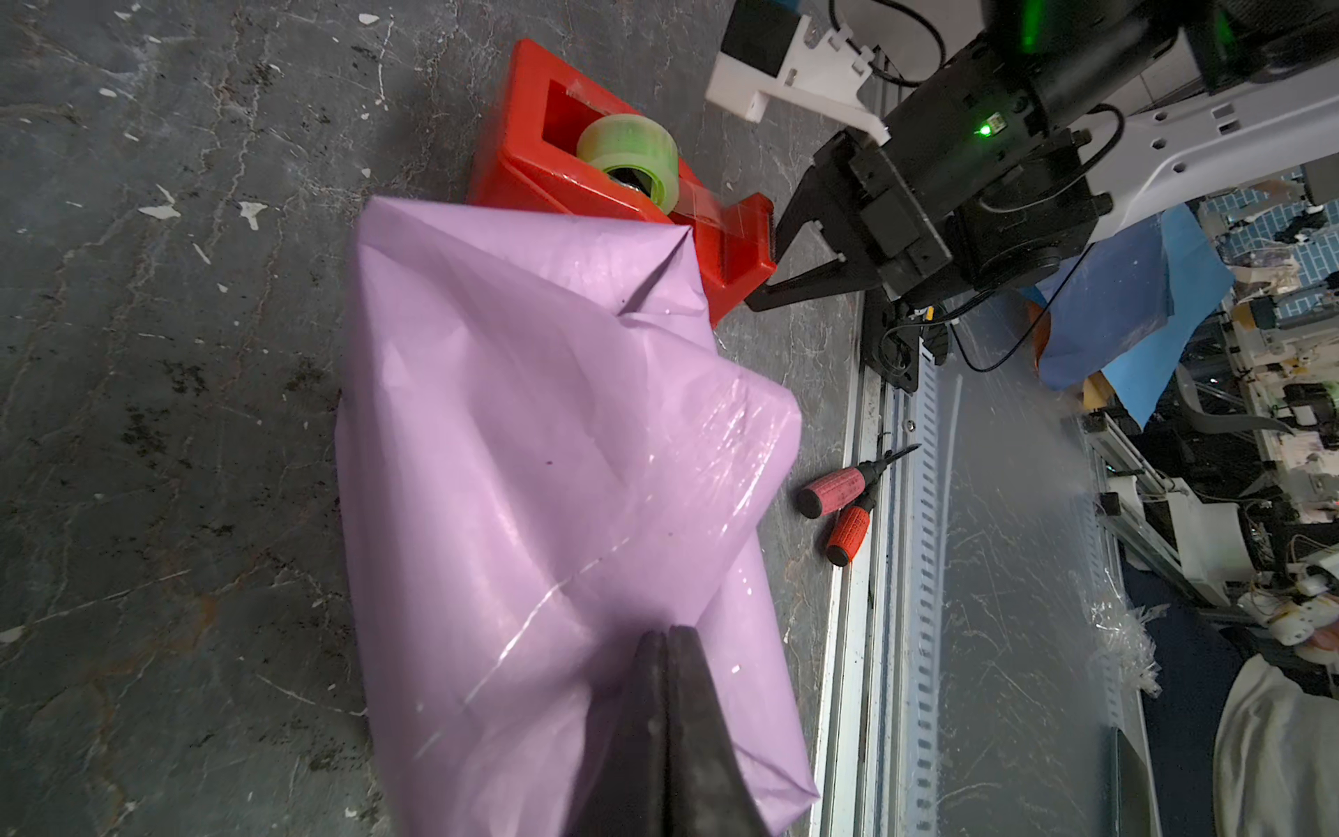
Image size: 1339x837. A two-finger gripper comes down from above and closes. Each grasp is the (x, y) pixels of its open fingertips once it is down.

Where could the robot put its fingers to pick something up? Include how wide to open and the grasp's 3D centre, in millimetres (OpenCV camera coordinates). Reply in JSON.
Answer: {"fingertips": [[842, 451], [877, 515]], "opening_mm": 54, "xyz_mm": [143, 60, 350]}

